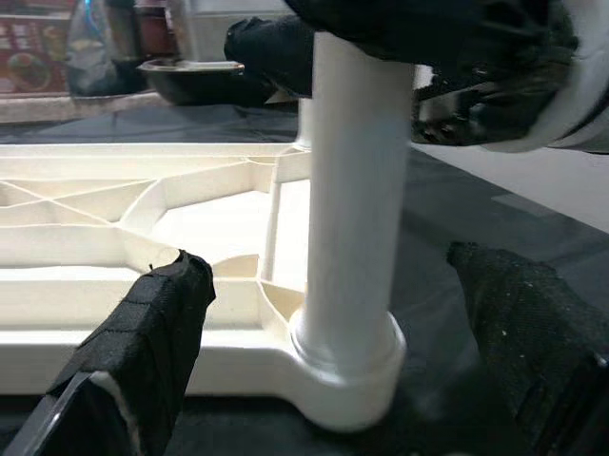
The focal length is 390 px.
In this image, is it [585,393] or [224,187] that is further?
[224,187]

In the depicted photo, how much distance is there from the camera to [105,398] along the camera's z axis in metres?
0.06

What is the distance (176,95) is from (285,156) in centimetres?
58.0

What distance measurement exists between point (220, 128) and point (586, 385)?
716 mm

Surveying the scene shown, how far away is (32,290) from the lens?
0.570 feet

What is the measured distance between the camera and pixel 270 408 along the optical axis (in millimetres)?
179

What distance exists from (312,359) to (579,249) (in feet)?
0.95

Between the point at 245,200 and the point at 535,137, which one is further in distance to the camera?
the point at 245,200

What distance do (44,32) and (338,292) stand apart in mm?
1152

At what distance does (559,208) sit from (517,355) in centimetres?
44.5

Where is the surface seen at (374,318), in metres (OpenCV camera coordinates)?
(0.026, 0.037, 0.157)

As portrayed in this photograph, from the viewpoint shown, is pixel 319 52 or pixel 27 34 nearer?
pixel 319 52

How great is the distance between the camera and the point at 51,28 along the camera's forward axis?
951 mm

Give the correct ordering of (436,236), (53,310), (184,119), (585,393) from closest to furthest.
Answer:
1. (585,393)
2. (53,310)
3. (436,236)
4. (184,119)

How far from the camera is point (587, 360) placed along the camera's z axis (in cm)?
6.1

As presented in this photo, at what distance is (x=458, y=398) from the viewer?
0.19 meters

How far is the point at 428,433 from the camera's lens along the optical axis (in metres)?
0.17

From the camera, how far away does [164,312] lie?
0.240 feet

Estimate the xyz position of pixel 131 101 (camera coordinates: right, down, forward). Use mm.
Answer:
(-480, -342, 1049)

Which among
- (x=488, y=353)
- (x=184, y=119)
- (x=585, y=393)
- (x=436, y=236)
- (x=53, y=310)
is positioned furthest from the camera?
(x=184, y=119)

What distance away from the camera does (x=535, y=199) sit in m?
0.47

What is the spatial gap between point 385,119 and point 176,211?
0.26m

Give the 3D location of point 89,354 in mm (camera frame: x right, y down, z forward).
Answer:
(-35, 20, 61)
